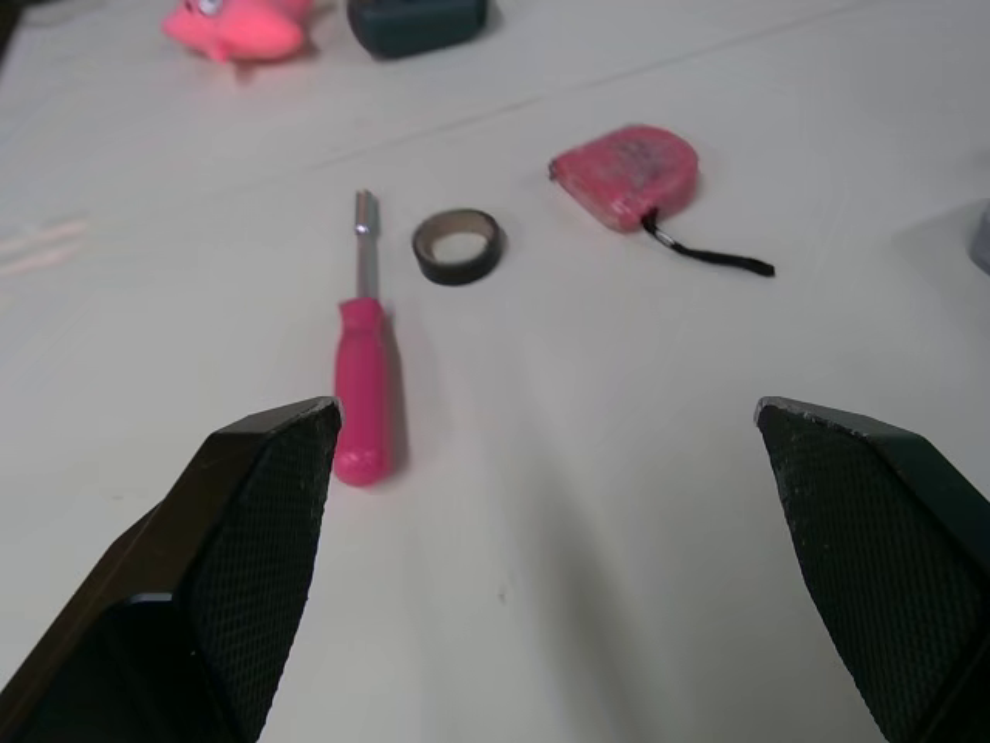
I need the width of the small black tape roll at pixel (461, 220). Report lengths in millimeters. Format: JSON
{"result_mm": 42}

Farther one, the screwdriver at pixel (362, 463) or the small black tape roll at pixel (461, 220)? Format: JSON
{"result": "small black tape roll"}

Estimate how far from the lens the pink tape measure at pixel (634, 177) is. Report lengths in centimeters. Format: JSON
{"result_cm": 28.6}

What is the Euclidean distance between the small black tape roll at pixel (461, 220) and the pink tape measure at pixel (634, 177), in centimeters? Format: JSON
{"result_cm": 8.7}

